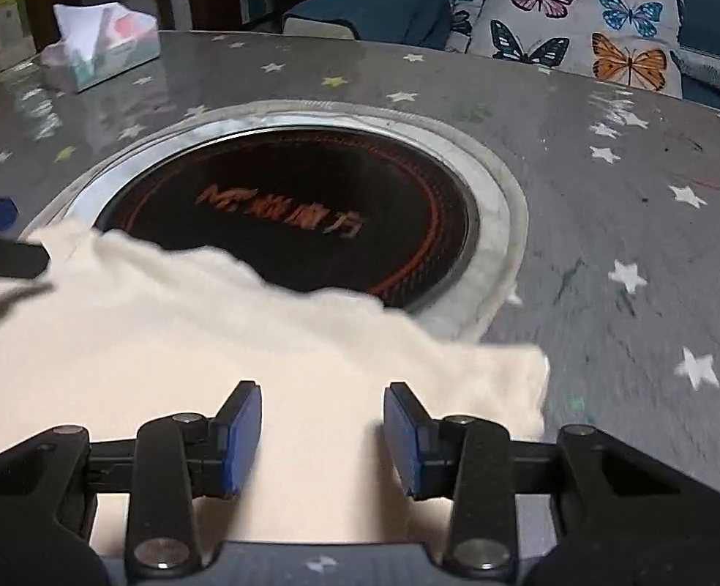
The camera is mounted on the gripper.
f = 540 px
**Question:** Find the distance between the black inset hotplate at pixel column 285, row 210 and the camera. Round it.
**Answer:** About 0.32 meters

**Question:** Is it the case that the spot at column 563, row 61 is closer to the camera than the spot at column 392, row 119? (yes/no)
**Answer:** No

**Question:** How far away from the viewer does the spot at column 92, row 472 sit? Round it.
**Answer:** About 0.08 meters

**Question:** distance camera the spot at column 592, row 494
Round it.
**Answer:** About 0.07 meters

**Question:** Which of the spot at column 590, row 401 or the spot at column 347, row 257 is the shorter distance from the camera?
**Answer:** The spot at column 590, row 401

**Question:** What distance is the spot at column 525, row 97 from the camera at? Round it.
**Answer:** About 0.45 meters

